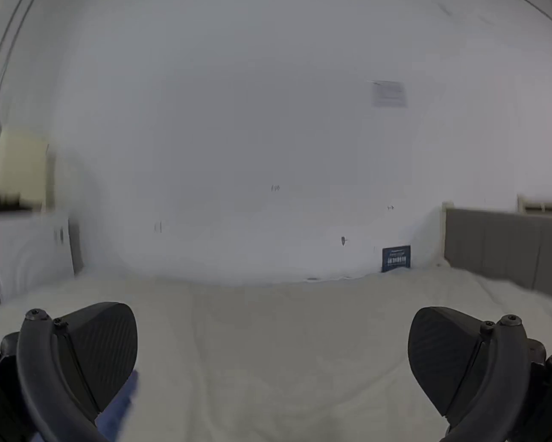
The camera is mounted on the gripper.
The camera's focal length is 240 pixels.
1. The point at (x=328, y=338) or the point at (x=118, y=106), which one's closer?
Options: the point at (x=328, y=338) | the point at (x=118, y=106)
the point at (x=328, y=338)
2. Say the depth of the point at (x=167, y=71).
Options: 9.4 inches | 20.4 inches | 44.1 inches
44.1 inches
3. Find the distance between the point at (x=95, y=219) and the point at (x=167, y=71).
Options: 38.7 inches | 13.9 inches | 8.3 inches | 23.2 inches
38.7 inches
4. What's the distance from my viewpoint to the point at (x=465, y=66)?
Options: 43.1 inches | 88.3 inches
43.1 inches
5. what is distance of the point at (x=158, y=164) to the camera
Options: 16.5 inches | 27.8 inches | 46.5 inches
46.5 inches
